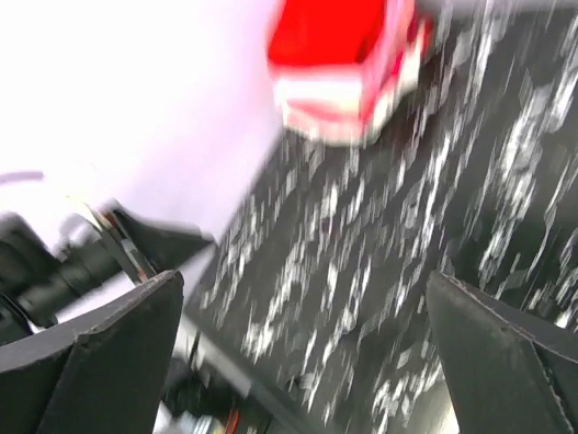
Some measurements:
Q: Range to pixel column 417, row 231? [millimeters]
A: Somewhere near 611 mm.
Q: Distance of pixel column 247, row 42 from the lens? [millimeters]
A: I'd say 882 mm.
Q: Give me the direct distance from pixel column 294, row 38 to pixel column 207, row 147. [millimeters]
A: I get 273 mm.
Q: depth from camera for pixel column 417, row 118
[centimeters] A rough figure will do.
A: Around 71 cm.
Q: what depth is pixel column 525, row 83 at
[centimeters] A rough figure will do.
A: 60 cm or so.
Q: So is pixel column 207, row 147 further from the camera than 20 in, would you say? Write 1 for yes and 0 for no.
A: 1
